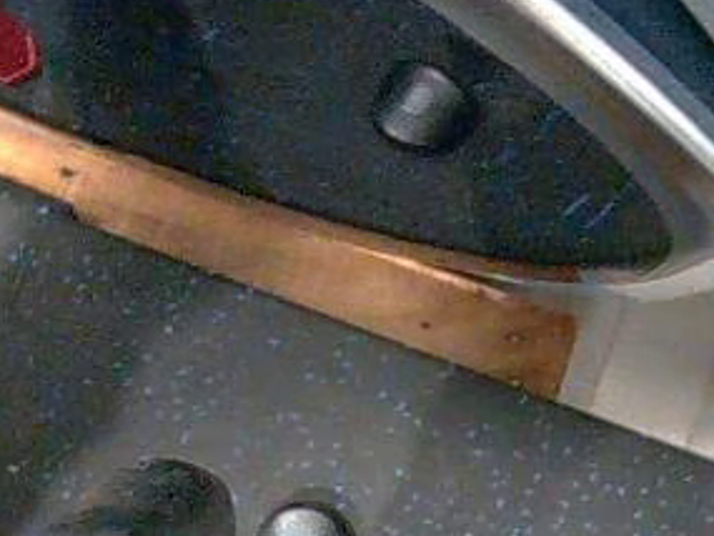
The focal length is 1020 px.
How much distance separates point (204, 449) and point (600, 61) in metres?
0.506

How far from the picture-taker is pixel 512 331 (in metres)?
0.684

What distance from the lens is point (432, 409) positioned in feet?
2.082

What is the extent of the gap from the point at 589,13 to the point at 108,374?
52.5 centimetres

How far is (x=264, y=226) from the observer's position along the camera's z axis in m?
0.696

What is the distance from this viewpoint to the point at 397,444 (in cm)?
63.4

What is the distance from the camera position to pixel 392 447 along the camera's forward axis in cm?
63.4

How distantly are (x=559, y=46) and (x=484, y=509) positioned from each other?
48.9cm

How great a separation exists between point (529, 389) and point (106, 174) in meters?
0.318

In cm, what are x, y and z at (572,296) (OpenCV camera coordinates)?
(14.7, 2.0, 68.7)

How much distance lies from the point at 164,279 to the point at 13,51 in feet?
0.591

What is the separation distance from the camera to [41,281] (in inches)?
25.76

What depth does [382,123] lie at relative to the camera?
53.8 cm

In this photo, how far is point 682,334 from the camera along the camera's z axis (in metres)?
0.755

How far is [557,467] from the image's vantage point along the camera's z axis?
0.626 metres

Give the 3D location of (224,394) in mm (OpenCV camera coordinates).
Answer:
(-84, 81, 643)

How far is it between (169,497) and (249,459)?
1.861 ft

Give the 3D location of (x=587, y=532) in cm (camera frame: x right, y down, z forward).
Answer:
(14.5, 16.7, 62.1)
